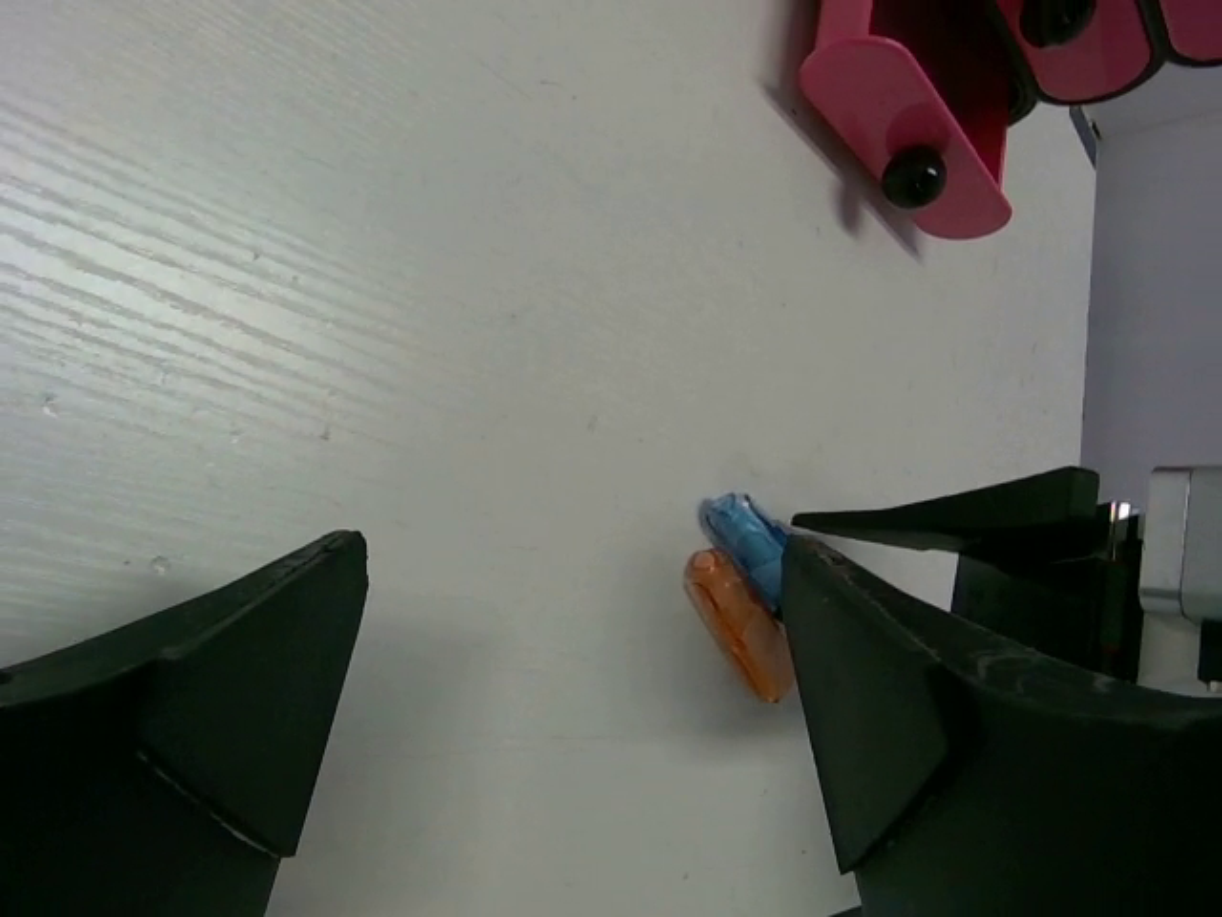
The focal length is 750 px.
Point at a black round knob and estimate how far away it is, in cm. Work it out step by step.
Location: (913, 176)
Endpoints: (883, 178), (946, 178)
Size in the image = 946 - 883 = 63 px
Real size ≈ 3.0 cm
Distance from the camera = focal length × real size / size in the image = 750 × 3.0 / 63 = 35.7 cm
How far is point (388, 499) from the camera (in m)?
0.212
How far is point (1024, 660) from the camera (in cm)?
8.4
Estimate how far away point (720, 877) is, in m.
0.321
